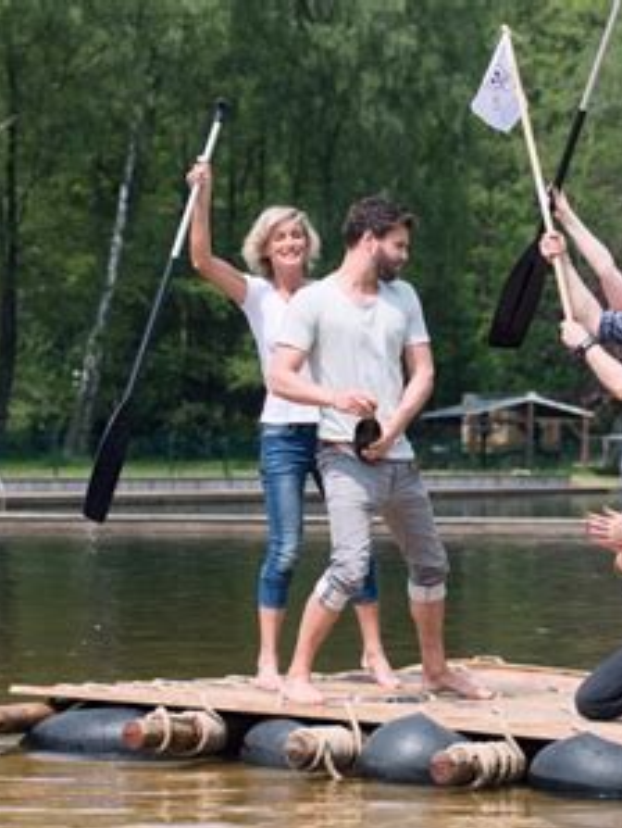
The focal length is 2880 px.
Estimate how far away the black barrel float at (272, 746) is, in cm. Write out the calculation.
Edge pixels: (241, 759), (302, 724)
Physical span ≈ 28.1 cm
Span in the image = √((302 - 241)² + (759 - 724)²) = 70 px
Depth = focal length · physical span / span in the image = 2880 · 28.1 / 70 = 1156.1 cm
